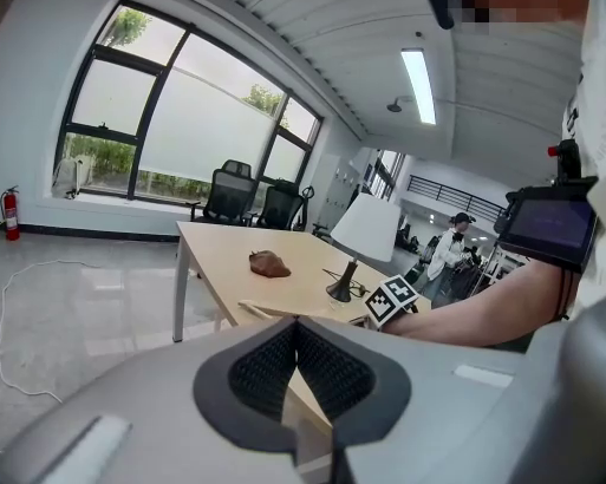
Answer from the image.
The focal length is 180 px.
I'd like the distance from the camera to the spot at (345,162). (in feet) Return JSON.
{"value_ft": 9.5}
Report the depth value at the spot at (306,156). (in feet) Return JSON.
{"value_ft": 10.2}
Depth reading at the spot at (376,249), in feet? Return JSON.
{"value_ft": 1.7}
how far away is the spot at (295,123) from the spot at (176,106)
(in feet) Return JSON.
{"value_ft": 6.2}
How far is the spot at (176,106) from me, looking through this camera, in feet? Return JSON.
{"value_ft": 4.7}
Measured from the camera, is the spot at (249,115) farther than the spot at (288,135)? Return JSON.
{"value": false}
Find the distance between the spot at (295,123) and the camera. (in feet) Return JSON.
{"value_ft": 8.8}
